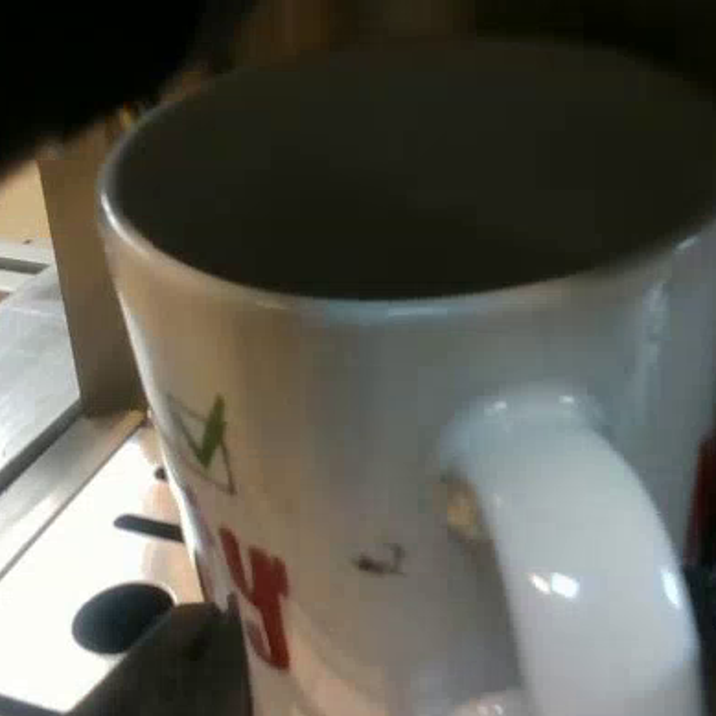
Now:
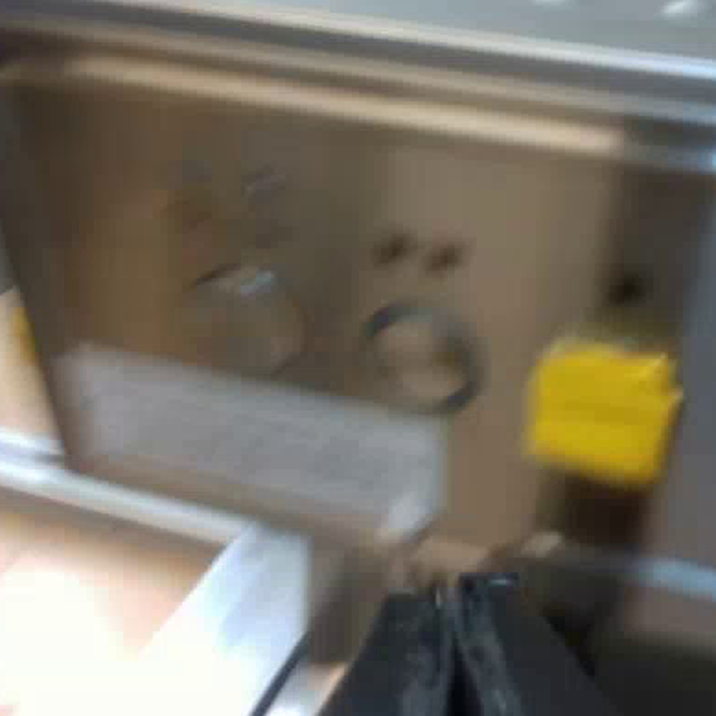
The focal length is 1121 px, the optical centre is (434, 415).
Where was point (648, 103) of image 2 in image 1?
out of view
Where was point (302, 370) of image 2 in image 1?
out of view
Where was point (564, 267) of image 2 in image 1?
out of view
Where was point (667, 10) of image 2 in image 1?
out of view
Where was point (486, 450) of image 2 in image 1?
out of view
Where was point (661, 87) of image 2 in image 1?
out of view
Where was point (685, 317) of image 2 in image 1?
out of view
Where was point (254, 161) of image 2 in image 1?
out of view
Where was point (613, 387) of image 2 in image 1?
out of view
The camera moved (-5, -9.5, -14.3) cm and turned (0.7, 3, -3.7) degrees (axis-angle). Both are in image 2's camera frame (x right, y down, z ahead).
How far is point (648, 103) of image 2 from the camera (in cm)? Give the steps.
Match in image 1: out of view, so can't triangulate
Depth by eye ≈ 14.6 cm
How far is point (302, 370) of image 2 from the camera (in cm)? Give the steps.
Match in image 1: out of view, so can't triangulate
Depth by eye ≈ 19.1 cm
